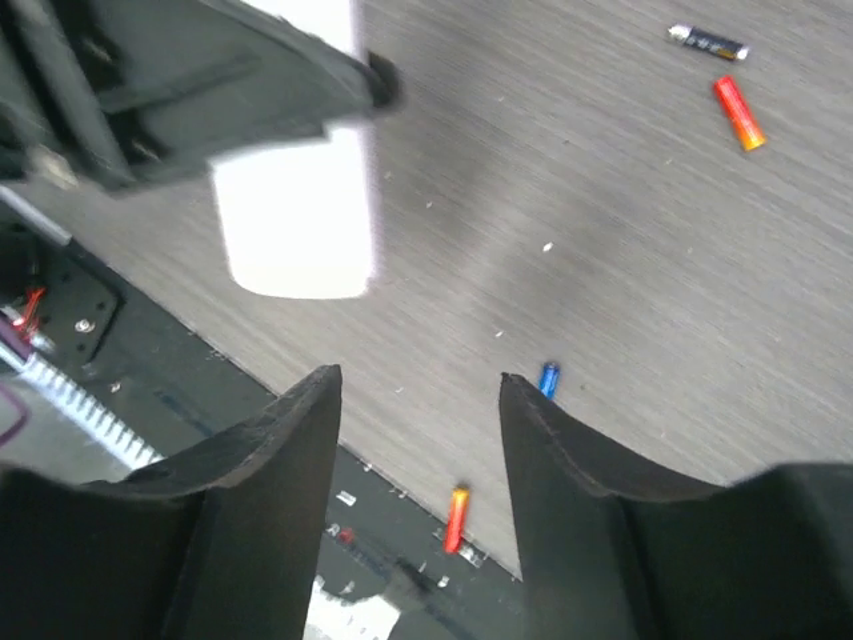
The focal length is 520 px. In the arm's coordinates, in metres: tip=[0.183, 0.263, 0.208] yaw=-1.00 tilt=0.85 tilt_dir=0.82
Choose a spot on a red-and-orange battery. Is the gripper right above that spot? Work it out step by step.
Red-and-orange battery: pixel (737, 114)
Spot straight below the gripper: (505, 331)
Gap right in the picture: about 0.127 m
Gap up in the picture: about 0.123 m
Picture right, in the arm's axes = (cos(yaw), sin(yaw)) = (cos(-1.00), sin(-1.00)) = (0.540, -0.841)
Picture up, in the arm's axes = (-sin(yaw), cos(yaw)) = (0.841, 0.540)
Move = gap right * picture right + gap up * picture up = 0.127 * (0.540, -0.841) + 0.123 * (0.841, 0.540) = (0.172, -0.040) m
Goal = tip + move = (0.183, 0.263) + (0.172, -0.040) = (0.355, 0.223) m
Length of the move = sqrt(0.172^2 + (-0.040)^2) = 0.177 m
Lined up (within 0.02 m)? 0.177 >= 0.02, so no
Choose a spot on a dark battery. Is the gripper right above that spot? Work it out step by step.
Dark battery: pixel (707, 43)
Spot straight below the gripper: (505, 331)
Gap right in the picture: about 0.110 m
Gap up in the picture: about 0.162 m
Picture right, in the arm's axes = (cos(yaw), sin(yaw)) = (cos(-1.00), sin(-1.00)) = (0.540, -0.841)
Picture up, in the arm's axes = (-sin(yaw), cos(yaw)) = (0.841, 0.540)
Move = gap right * picture right + gap up * picture up = 0.110 * (0.540, -0.841) + 0.162 * (0.841, 0.540) = (0.196, -0.005) m
Goal = tip + move = (0.183, 0.263) + (0.196, -0.005) = (0.379, 0.258) m
Length of the move = sqrt(0.196^2 + (-0.005)^2) = 0.196 m
Lined up (within 0.02 m)? 0.196 >= 0.02, so no
